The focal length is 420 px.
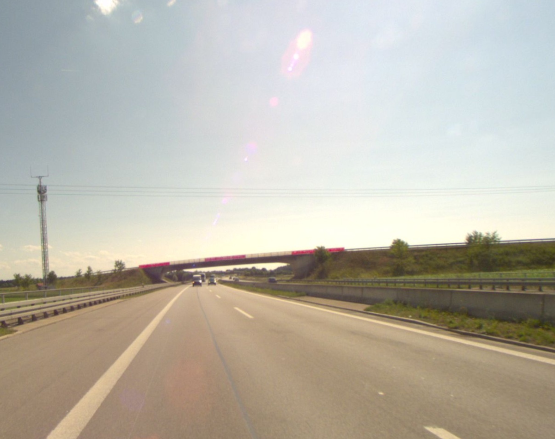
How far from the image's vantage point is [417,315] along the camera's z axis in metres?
15.1

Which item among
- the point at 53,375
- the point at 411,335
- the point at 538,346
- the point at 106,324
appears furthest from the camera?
the point at 106,324

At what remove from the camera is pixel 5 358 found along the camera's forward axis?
7.96m

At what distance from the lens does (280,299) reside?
27918mm

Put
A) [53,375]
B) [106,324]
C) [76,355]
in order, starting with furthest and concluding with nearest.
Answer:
1. [106,324]
2. [76,355]
3. [53,375]

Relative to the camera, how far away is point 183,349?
939 centimetres

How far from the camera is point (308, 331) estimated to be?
1237 centimetres

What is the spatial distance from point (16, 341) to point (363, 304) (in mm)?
15366

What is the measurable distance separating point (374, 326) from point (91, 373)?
367 inches

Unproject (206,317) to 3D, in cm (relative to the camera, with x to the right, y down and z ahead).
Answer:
(-296, 402, 1702)

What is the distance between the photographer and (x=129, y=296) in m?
35.3

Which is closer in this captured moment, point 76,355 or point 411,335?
point 76,355

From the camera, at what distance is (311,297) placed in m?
28.2

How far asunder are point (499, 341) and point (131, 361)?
8.38 meters

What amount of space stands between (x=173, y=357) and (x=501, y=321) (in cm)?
888

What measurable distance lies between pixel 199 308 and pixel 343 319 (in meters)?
9.15

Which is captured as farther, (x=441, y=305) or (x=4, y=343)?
(x=441, y=305)

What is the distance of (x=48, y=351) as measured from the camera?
8.83 metres

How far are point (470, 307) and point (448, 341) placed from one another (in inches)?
134

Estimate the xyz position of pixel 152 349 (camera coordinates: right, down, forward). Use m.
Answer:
(-2.94, 3.02, 9.28)

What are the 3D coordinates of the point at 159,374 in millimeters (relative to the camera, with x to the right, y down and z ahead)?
(-2034, 2668, 6801)

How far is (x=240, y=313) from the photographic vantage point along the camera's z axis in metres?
18.4

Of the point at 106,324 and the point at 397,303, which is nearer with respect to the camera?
the point at 106,324
